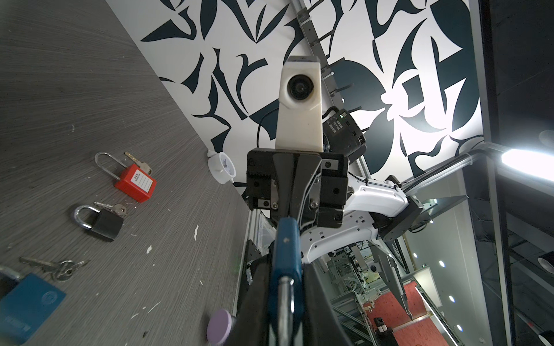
<question>Depth reading at the steel shackle at <284, 303>?</question>
<answer>~6.6 cm</answer>
<question>depth of the spot at <299, 195></question>
<answer>~13.7 cm</answer>
<question>Looking at this photo, is the spot at <194, 202> or the spot at <376, 35> farther from where the picture was taken?</question>
<answer>the spot at <376, 35></answer>
<question>Distance of the spot at <288, 173> from the lens?</question>
<answer>~15.6 cm</answer>
<question>Could you estimate how far the spot at <403, 224> is from the camera?</question>
<answer>~41.9 cm</answer>
<question>I'd like to know which is nearer the camera: the spot at <294, 235> or the spot at <409, 35>.</question>
<answer>the spot at <294, 235></answer>
